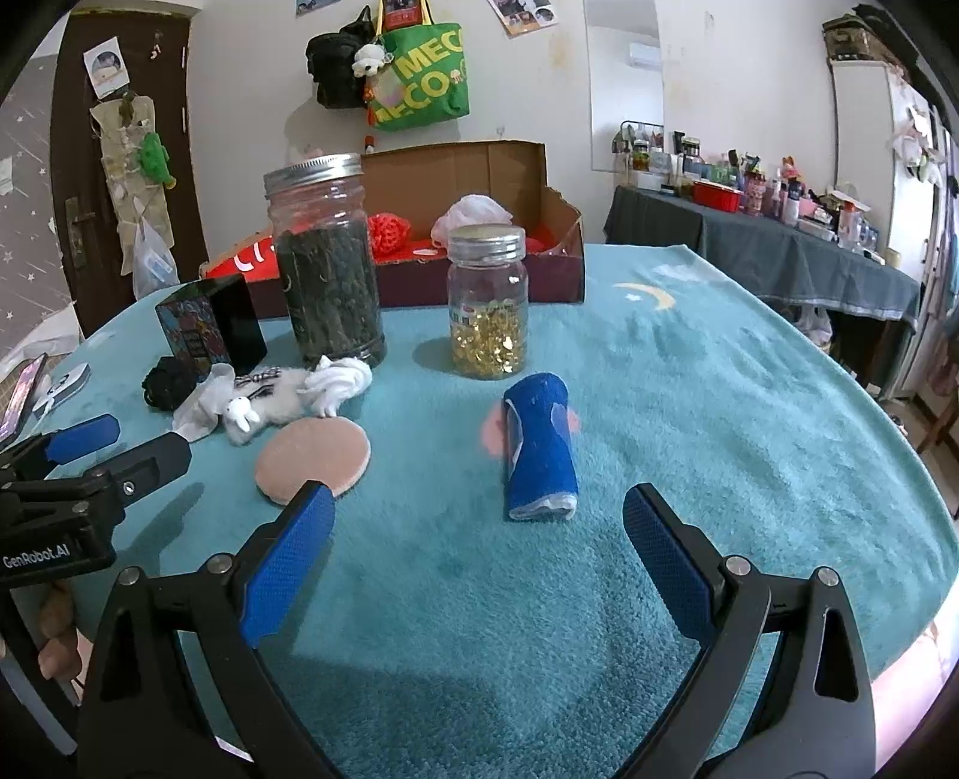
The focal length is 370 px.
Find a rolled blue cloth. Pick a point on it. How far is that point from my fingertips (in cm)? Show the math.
Where the fingertips would meet: pixel (479, 484), depth ≈ 12.9 cm
Rolled blue cloth: pixel (540, 444), depth ≈ 13.7 cm
Forward = object depth - fingertip depth = 13.7 - 12.9 = 0.8 cm
Right of the fingertips ≈ 2.3 cm
Down from the fingertips ≈ -1.3 cm
Total distance = sqrt(forward^2 + right^2 + down^2) = sqrt(0.8^2 + 2.3^2 + (-1.3)^2) = 2.8 cm
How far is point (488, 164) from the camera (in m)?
0.44
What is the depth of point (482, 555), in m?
0.12
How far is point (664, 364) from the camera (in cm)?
20.7
